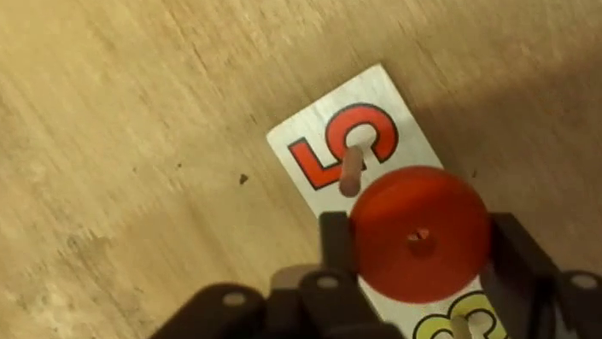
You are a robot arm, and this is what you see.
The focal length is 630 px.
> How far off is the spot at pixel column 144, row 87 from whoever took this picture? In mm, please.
around 261 millimeters
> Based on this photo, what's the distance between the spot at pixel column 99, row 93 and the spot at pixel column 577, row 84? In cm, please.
around 19.3 centimeters
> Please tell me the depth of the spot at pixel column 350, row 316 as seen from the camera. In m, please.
around 0.113 meters
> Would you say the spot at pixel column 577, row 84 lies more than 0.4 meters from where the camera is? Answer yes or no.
no
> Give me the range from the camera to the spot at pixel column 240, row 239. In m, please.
around 0.272 meters
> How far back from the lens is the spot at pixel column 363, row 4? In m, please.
around 0.242 meters
